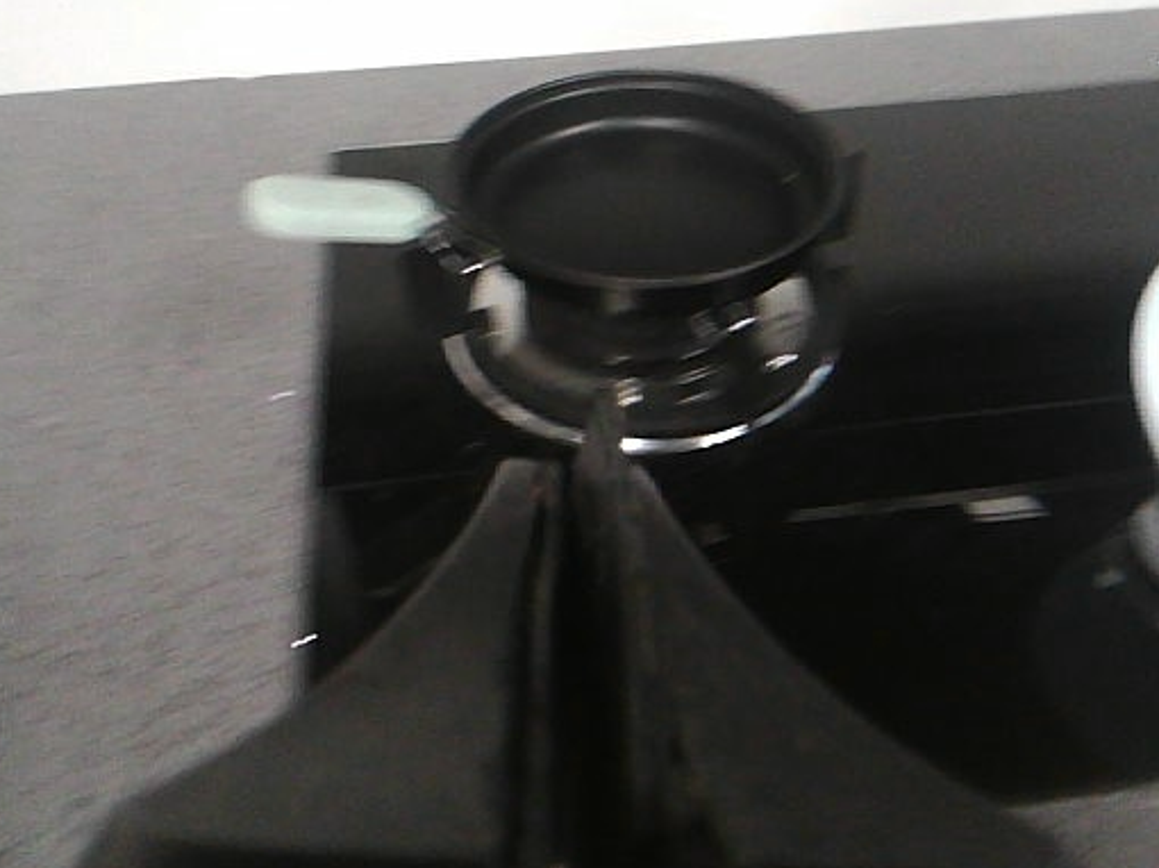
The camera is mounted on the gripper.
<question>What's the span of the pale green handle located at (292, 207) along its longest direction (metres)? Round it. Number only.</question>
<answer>0.07</answer>
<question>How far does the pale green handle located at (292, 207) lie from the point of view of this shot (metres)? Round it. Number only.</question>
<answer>0.39</answer>
